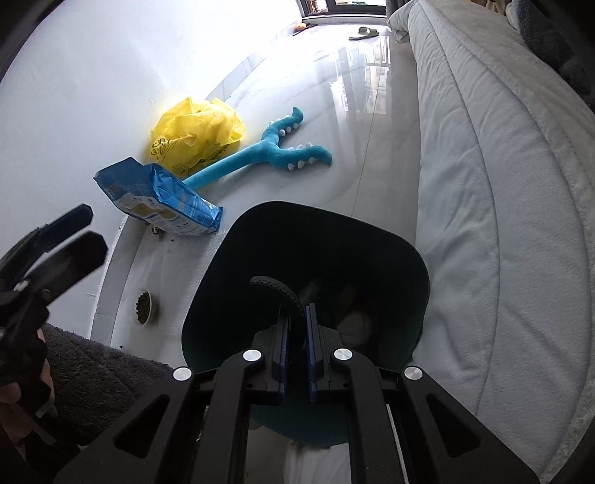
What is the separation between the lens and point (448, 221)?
15.9cm

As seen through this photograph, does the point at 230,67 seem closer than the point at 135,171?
No

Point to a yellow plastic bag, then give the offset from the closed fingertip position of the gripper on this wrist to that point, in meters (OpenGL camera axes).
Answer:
(197,130), offset (-0.323, 0.423, -0.485)

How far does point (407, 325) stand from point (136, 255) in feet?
2.80

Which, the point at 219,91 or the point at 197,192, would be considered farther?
the point at 219,91

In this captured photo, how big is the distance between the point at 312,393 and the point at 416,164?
0.63 m

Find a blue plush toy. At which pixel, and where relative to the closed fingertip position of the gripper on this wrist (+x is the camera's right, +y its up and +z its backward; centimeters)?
(275, 153), offset (-6.2, 31.2, -47.5)

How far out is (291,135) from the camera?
677mm

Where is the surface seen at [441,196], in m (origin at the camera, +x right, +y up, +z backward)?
(0.139, 0.053, -0.186)

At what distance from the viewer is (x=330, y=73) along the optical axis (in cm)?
78.1

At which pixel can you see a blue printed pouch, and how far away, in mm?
(164, 197), 419 mm

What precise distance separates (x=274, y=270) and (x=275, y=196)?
30.6 cm

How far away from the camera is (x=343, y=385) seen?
0.07 meters

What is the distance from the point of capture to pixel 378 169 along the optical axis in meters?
0.56

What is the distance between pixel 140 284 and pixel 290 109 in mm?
820

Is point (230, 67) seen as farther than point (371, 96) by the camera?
Yes

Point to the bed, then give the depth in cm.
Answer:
[483, 186], 11.3 cm

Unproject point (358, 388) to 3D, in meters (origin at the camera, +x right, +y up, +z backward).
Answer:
(0.019, -0.043, -0.060)

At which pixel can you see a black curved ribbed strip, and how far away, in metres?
(277, 289), 0.103 metres

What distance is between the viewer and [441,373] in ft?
0.33

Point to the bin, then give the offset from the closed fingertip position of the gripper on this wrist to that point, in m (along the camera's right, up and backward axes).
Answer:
(223,276), offset (-0.087, 0.007, -0.128)

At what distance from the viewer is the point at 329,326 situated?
428 mm

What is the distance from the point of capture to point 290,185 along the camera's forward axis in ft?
1.98
